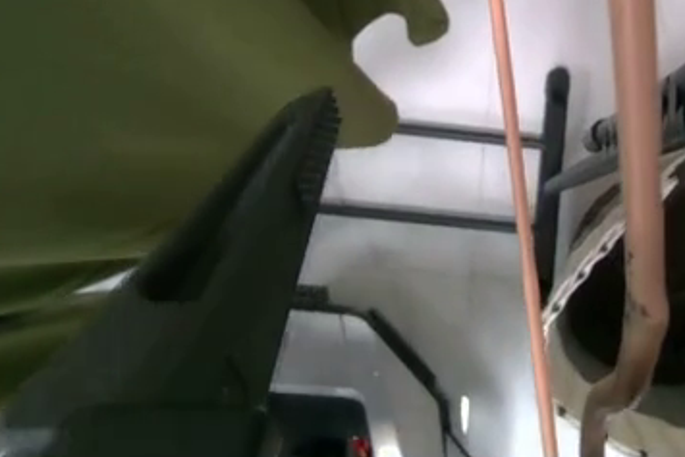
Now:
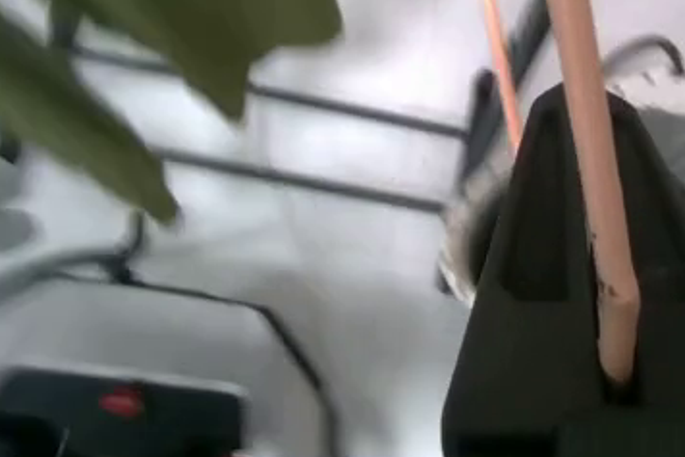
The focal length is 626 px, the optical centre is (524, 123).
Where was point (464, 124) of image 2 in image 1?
[538, 130]
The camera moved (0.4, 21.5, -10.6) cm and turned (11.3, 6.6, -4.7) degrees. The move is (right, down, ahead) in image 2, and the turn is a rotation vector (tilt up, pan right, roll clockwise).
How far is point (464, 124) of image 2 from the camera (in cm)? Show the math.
In image 1: (538, 130)
Lens distortion: small
Corrected for the turn = (538, 130) rotated by (-11.3, -6.6, 4.7) degrees = (459, 254)
Parallax in y = 254 − 124 = 130 px
Pixels from centre = 254 − 123 = 131 px
Depth = (focal length × move down − pixels from centre × move ahead) / parallax = (626 × 21.5 − 131 × (-10.6)) / 130 = (13459 − (-1388.6)) / 130 = 14847.6 / 130 = 114.2 cm
